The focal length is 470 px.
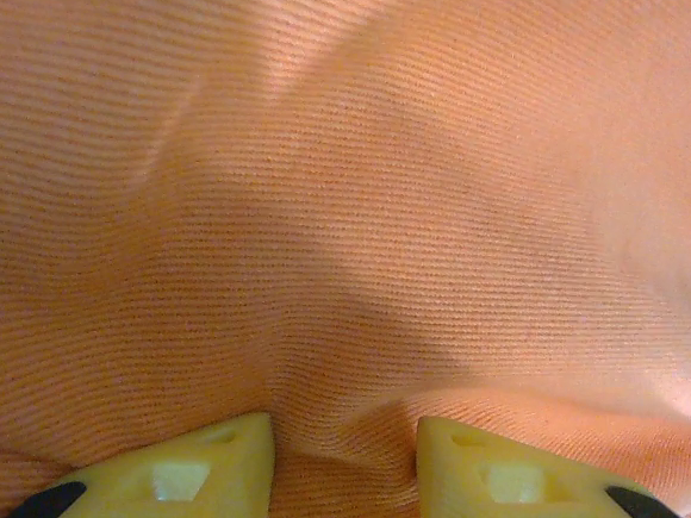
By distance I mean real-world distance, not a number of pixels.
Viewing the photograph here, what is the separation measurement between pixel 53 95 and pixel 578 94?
0.095 meters

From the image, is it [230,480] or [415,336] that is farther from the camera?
[415,336]

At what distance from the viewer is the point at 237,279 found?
0.077m

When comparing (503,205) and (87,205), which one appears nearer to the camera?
(87,205)

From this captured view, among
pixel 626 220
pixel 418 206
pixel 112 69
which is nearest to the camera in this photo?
pixel 112 69

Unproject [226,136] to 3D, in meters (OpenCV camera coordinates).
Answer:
(-0.018, -0.019, 0.073)

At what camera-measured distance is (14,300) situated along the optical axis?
2.59 inches

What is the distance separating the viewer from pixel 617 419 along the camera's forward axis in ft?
0.422

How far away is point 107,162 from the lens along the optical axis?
0.065m

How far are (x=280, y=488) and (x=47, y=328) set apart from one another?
2.02 inches

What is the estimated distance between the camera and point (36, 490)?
6.6 cm

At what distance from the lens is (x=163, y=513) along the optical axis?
0.193 ft

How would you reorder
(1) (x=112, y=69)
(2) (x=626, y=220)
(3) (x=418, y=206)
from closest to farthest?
(1) (x=112, y=69) < (3) (x=418, y=206) < (2) (x=626, y=220)

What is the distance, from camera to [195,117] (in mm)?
70

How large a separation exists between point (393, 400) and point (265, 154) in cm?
5.4

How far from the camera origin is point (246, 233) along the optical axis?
0.076m

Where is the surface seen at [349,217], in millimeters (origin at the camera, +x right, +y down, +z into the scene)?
(1, -7, 82)

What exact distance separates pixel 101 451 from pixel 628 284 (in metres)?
0.116

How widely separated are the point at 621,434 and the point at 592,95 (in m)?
0.093

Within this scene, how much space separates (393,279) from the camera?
86 mm

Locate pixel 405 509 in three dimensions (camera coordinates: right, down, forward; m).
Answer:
(0.013, 0.052, 0.097)

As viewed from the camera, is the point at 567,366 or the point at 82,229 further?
the point at 567,366

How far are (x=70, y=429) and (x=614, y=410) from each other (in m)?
0.128
